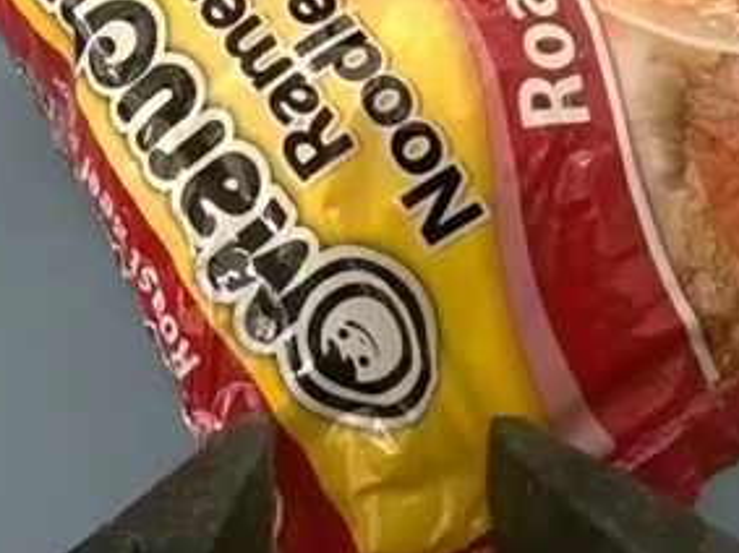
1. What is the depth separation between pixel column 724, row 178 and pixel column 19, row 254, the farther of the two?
3.4 cm.
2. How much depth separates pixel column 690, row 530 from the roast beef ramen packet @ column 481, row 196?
3.1 cm.
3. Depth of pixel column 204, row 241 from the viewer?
10.8 cm.
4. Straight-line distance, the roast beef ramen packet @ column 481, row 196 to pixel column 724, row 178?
3.1 cm.
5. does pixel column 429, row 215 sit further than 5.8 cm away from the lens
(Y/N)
Y.
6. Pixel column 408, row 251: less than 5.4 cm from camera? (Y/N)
N.
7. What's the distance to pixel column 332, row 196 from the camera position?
10.6 cm.
